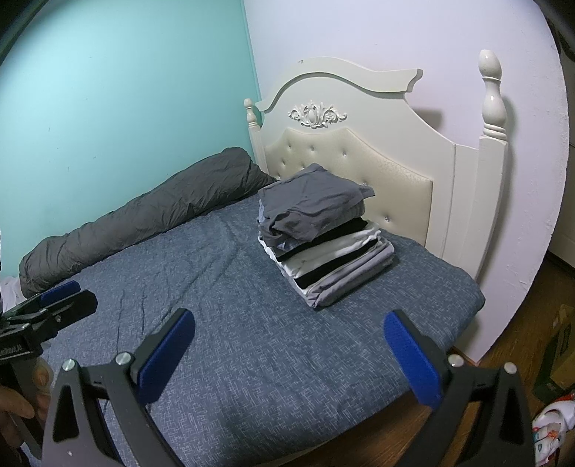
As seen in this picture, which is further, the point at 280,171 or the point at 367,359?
the point at 280,171

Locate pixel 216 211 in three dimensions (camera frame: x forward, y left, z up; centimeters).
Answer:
(116.3, 37.5, 11.7)

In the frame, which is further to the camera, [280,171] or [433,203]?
[280,171]

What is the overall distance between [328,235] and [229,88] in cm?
139.9

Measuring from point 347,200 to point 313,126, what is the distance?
0.570 m

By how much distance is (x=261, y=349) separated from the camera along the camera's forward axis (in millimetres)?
452

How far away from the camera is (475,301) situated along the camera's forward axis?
394 mm

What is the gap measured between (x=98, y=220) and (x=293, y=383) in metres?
1.291

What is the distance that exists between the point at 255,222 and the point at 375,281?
1.978ft

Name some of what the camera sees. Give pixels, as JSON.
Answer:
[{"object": "wooden floor", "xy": [531, 324]}]

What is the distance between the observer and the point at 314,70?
0.712m

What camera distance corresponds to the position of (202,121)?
1320mm

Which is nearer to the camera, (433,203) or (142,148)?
(433,203)

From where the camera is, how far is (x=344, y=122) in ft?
2.378

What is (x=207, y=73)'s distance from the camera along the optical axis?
1.193 meters

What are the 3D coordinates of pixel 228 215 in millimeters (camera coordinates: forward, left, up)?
(1105, 295, 91)

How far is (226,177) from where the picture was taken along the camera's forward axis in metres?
1.152

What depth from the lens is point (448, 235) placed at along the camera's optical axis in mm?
536
